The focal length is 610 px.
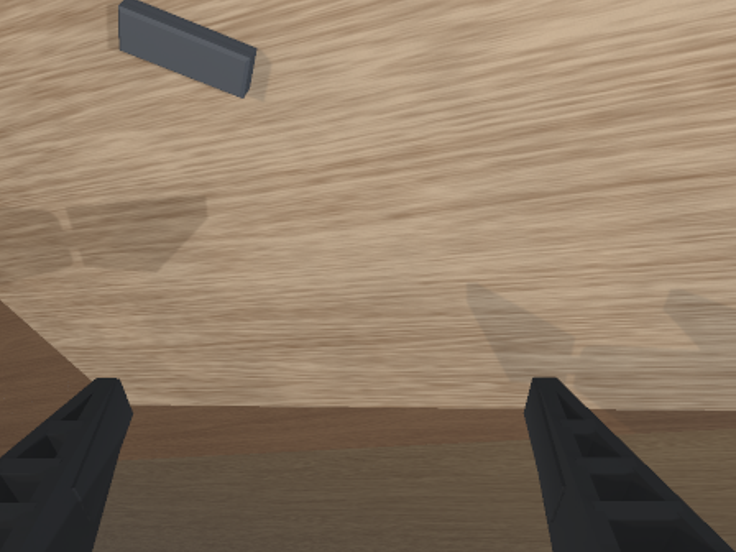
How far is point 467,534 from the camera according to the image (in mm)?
2622

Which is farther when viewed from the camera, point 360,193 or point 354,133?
point 360,193

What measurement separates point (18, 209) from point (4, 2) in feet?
0.445

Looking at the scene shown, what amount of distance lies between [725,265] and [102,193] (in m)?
0.307

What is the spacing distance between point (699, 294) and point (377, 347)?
0.586 ft

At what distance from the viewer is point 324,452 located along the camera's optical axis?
2306 millimetres

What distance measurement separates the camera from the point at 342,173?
0.917ft

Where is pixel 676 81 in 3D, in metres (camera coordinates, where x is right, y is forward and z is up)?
(0.108, 0.215, 0.068)

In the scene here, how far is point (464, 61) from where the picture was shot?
227 millimetres

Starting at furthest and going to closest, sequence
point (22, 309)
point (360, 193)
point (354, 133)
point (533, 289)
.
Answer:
1. point (22, 309)
2. point (533, 289)
3. point (360, 193)
4. point (354, 133)

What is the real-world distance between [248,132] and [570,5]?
0.142 metres

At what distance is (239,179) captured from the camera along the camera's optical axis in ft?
0.973

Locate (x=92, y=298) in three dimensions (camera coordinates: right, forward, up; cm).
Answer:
(-18.2, 40.6, -1.5)

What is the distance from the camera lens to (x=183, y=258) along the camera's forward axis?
0.353m

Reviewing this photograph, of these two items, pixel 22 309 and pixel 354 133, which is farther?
pixel 22 309

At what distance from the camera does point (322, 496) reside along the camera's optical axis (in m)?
2.651

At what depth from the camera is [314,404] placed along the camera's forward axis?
452 millimetres
